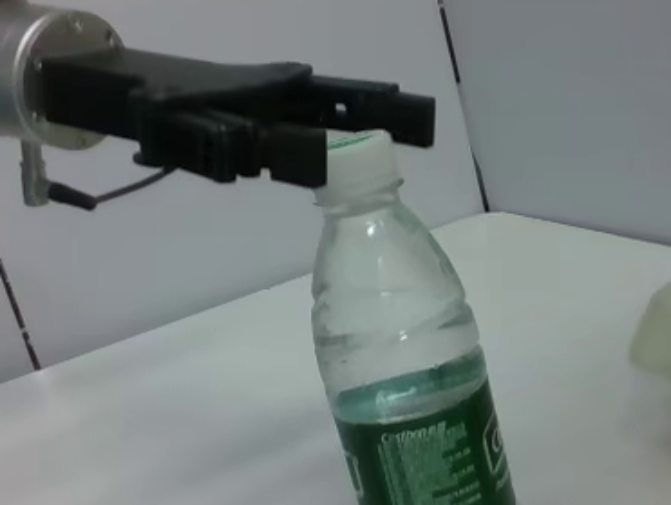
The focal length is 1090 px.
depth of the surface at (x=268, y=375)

27.7 in.

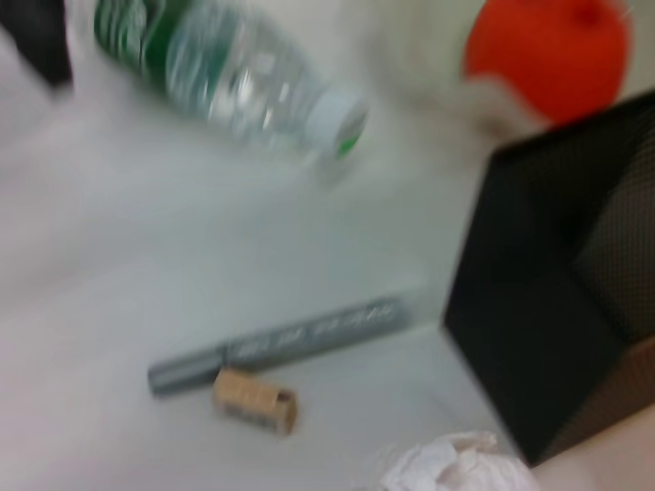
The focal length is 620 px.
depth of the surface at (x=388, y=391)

10.4 in.

